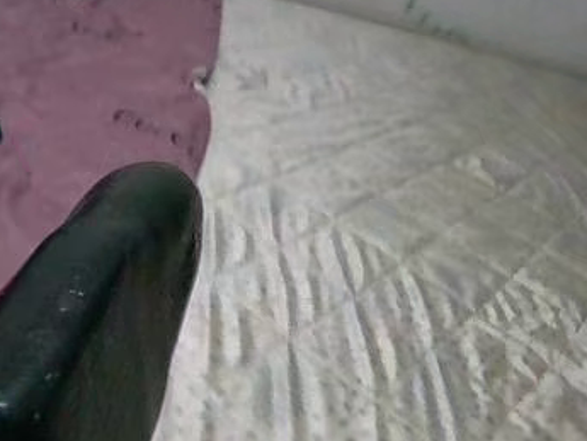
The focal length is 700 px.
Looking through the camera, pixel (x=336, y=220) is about 0.797 m away.
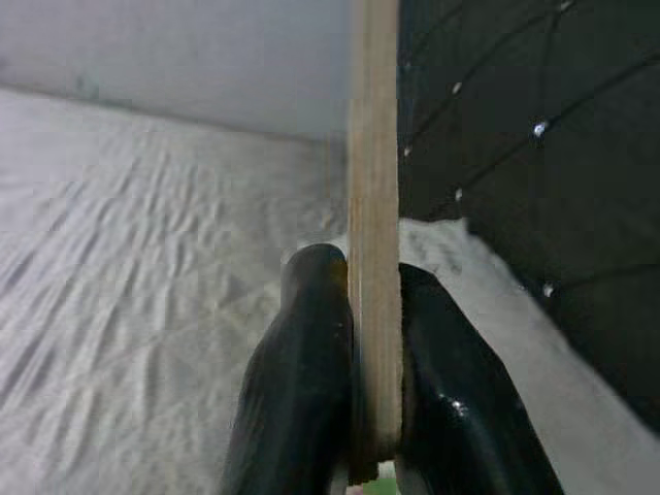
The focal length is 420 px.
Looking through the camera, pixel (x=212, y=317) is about 0.643 m away.
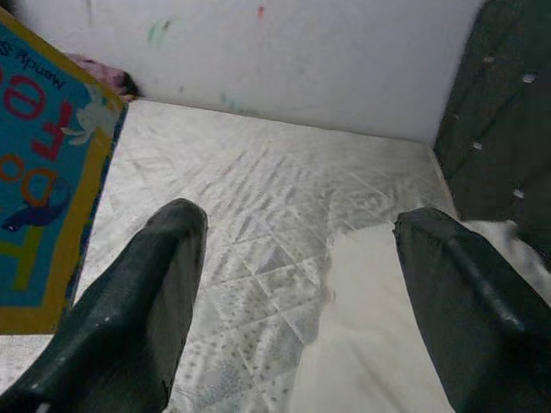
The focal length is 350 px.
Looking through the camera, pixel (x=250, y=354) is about 0.531 m away.
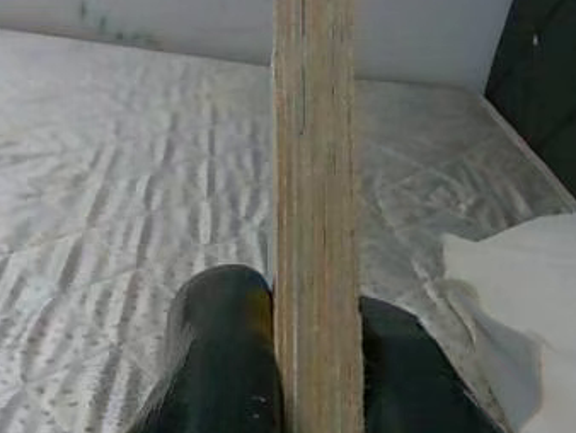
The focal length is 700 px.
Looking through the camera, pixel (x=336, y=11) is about 0.089 m away.
